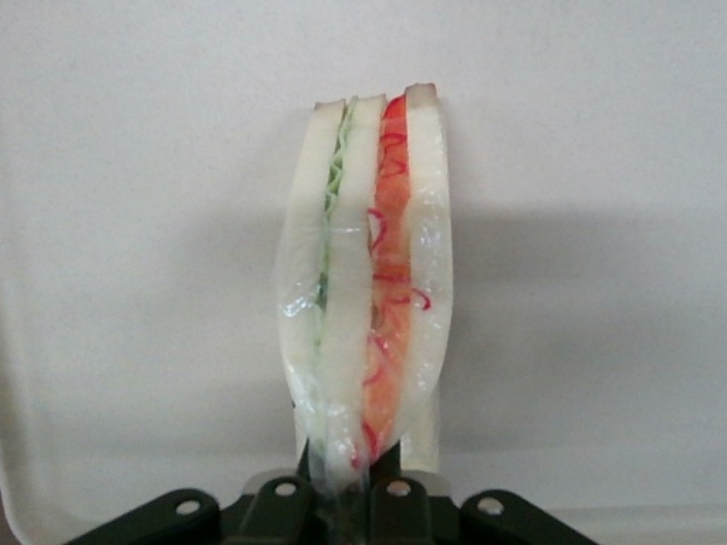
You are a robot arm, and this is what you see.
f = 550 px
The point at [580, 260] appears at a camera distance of 0.23 metres.
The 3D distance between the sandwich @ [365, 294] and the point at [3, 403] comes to 0.19 metres.
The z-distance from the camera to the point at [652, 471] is 0.25 metres.
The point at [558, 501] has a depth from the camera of 0.26 metres.
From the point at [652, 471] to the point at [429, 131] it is 0.20 metres.
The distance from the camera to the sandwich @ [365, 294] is 0.14 metres.
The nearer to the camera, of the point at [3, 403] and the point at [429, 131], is the point at [429, 131].
